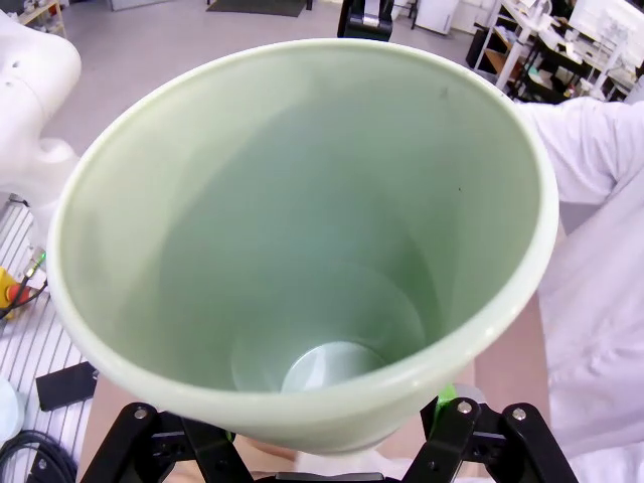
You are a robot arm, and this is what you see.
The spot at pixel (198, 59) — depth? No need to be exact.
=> ~228cm
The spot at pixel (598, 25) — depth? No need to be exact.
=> ~159cm
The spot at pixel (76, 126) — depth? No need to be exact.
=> ~183cm
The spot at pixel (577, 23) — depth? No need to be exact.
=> ~166cm
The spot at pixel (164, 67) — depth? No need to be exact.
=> ~220cm
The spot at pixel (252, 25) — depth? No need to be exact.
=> ~267cm
